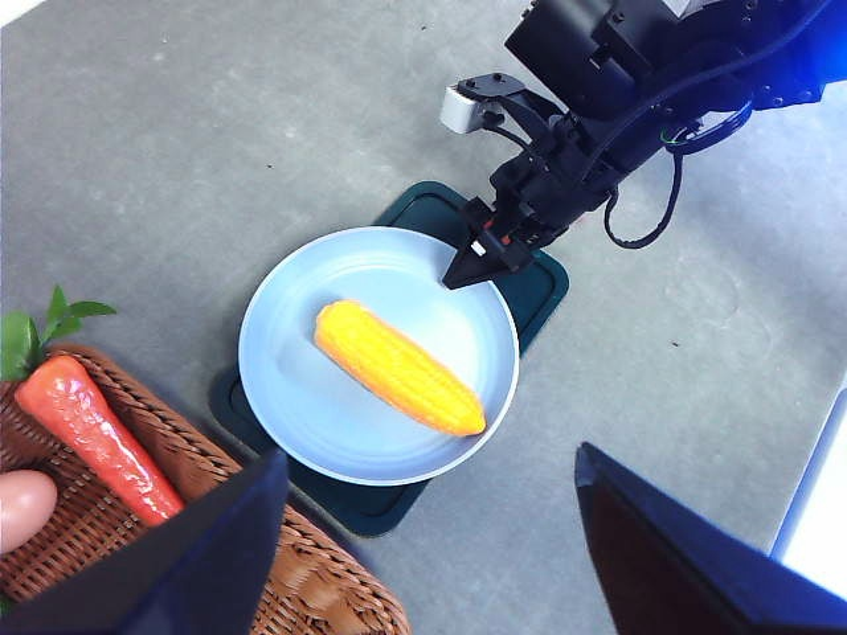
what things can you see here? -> there's a yellow corn cob on a light-blue plate, a dark tray under the plate, a brown wicker basket with a long red vegetable and an egg-shaped item, some green leaves, and a black robot arm.
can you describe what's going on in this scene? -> a black robot arm is reaching in from the top right, with its tip at the rim of a pale blue plate that has a piece of corn on it. the plate sits on a dark tray on a grey surface, and a woven basket holding food-like items is at the lower left.
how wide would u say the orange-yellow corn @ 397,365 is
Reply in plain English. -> Roughly 45 mm.
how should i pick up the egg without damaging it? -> close the gripper gently around its sides and use only light force, in case it's fragile.
